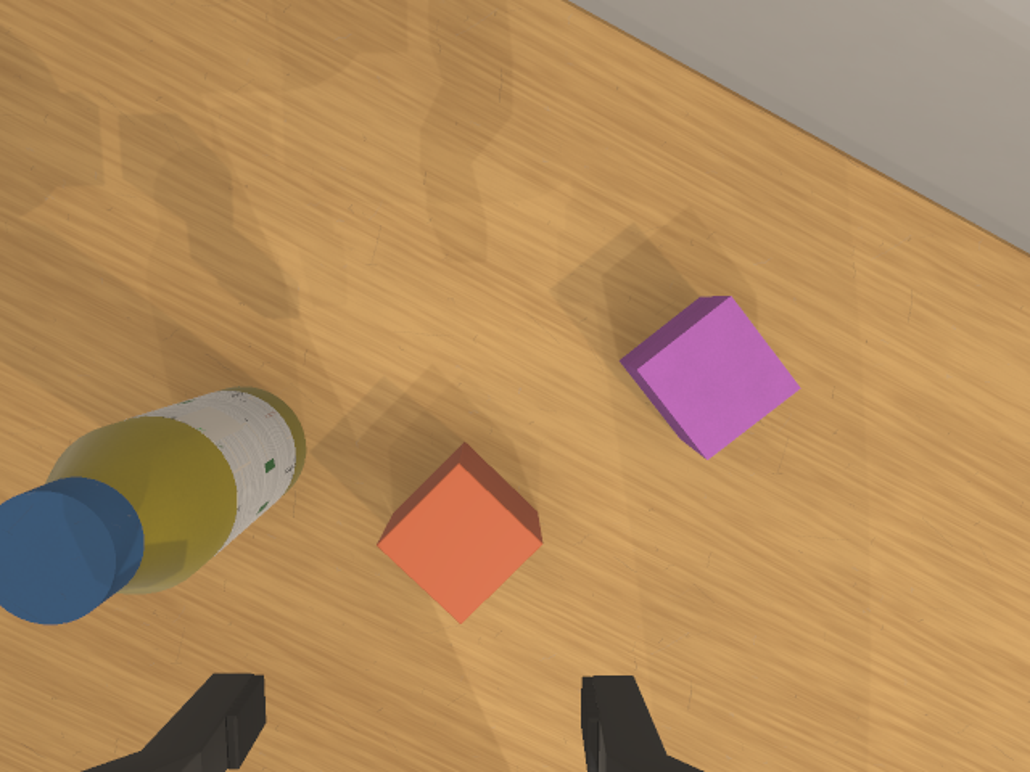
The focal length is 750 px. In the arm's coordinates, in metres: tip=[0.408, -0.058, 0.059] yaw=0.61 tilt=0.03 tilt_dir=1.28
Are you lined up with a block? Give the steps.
Block: pixel (462, 533)
Going straight down, the gripper lands at: (451, 560)
Gap right in the picture ~ 0.004 m
Gap up in the picture ~ 0.009 m
Picture right, in the arm's axes = (cos(yaw), sin(yaw)) = (cos(0.61), sin(0.61)) = (0.820, 0.573)
Picture up, in the arm's axes = (-sin(yaw), cos(yaw)) = (-0.573, 0.820)
Move = gap right * picture right + gap up * picture up = 0.004 * (0.820, 0.573) + 0.009 * (-0.573, 0.820) = (-0.002, 0.010) m
Goal = tip + move = (0.408, -0.058) + (-0.002, 0.010) = (0.406, -0.048) m
Distance to move = sqrt((-0.002)**2 + 0.010**2) = 0.010 m
Lined up (within 0.02 m)? 0.010 < 0.02, so yes
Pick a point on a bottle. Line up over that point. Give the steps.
Bottle: pixel (145, 502)
Going straight down, the gripper lands at: (451, 560)
Gap right in the picture ~ -0.068 m
Gap up in the picture ~ 0.039 m
Picture right, in the arm's axes = (cos(yaw), sin(yaw)) = (cos(0.61), sin(0.61)) = (0.820, 0.573)
Picture up, in the arm's axes = (-sin(yaw), cos(yaw)) = (-0.573, 0.820)
Move = gap right * picture right + gap up * picture up = -0.068 * (0.820, 0.573) + 0.039 * (-0.573, 0.820) = (-0.078, -0.007) m
Goal = tip + move = (0.408, -0.058) + (-0.078, -0.007) = (0.330, -0.065) m
Distance to move = sqrt((-0.078)**2 + (-0.007)**2) = 0.078 m
Already lined up (within 0.02 m)? 0.078 >= 0.02, so no
